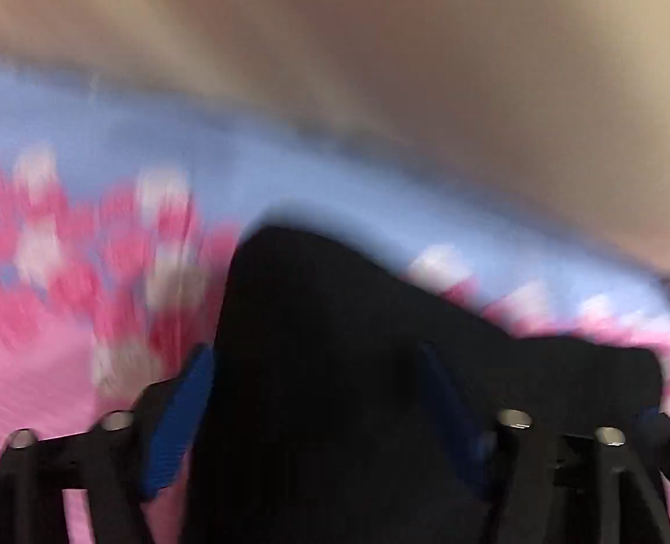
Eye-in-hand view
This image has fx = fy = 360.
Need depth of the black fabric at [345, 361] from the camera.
15.4 centimeters

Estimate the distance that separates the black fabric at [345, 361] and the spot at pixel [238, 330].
5.1 centimeters

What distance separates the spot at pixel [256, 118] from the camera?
24.1 centimeters

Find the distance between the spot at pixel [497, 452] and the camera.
6.7 centimeters

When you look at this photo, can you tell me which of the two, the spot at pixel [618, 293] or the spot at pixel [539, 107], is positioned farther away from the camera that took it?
the spot at pixel [618, 293]

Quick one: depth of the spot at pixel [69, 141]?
22.0 centimeters

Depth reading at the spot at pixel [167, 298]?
19.3 centimeters

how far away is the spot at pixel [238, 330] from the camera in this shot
16.0 centimeters

